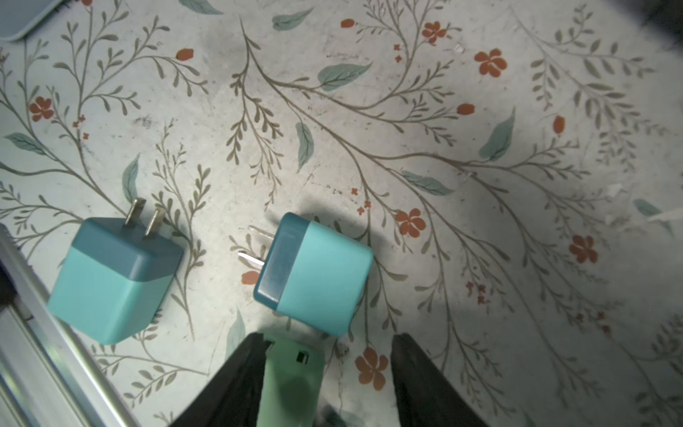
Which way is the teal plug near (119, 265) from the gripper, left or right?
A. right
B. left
B
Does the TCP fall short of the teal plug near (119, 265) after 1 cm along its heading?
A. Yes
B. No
A
